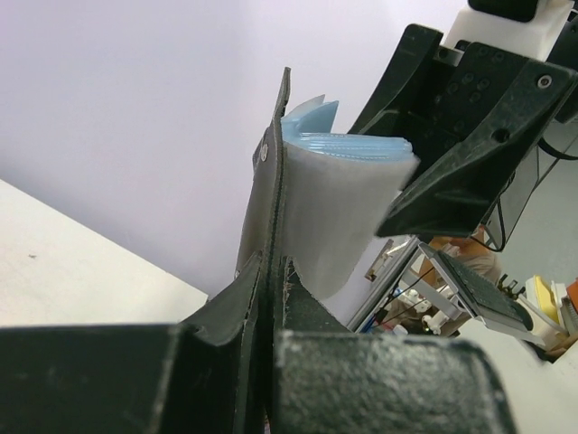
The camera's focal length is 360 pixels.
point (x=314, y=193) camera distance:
152 millimetres
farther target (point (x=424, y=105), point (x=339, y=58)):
Point (x=339, y=58)
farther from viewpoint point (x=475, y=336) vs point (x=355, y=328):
Point (x=475, y=336)
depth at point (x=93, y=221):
834 millimetres
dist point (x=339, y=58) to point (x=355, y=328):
620 millimetres
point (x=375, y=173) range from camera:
152 millimetres
